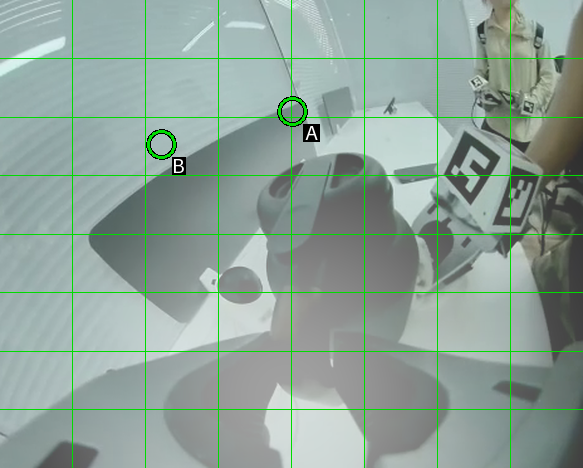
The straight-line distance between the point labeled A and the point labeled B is 19.8 inches.
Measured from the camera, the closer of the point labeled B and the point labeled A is the point labeled B.
